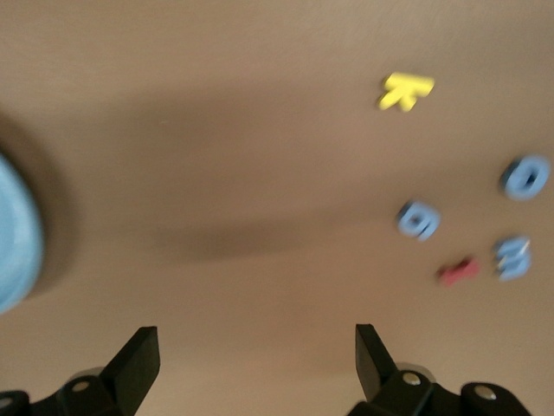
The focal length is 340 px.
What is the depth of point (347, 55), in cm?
23.6
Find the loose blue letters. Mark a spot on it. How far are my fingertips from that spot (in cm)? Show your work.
Where the fingertips would meet: pixel (256, 331), depth ≈ 16.4 cm
Loose blue letters: pixel (419, 219), depth ≈ 28.3 cm
Ahead = object depth - fingertip depth = 28.3 - 16.4 = 11.9 cm
Right of the fingertips ≈ 13.0 cm
Down from the fingertips ≈ -5.1 cm
Straight-line distance = √(ahead² + right² + down²) = √(11.9² + 13.0² + (-5.1)²) = 18.3 cm
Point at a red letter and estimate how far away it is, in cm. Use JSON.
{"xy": [457, 271], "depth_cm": 30.2}
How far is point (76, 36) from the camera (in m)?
0.228
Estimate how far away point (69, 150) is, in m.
0.259
